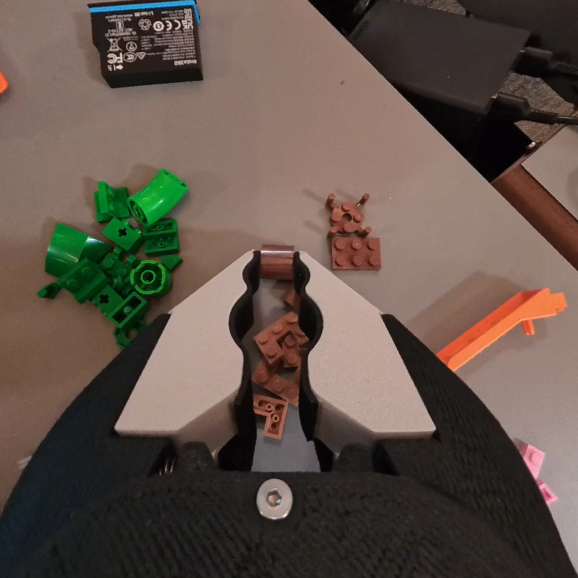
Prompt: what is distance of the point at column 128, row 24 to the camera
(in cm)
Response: The depth of the point at column 128, row 24 is 15.6 centimetres.

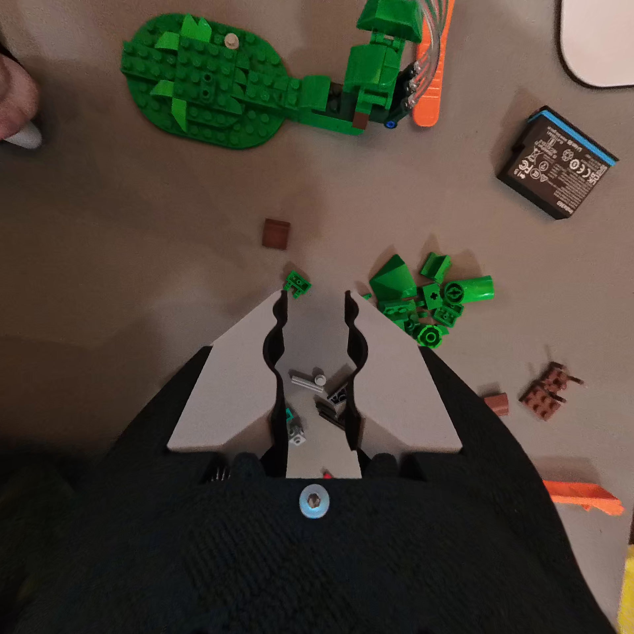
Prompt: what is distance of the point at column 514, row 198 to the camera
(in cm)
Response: The depth of the point at column 514, row 198 is 17.4 centimetres.

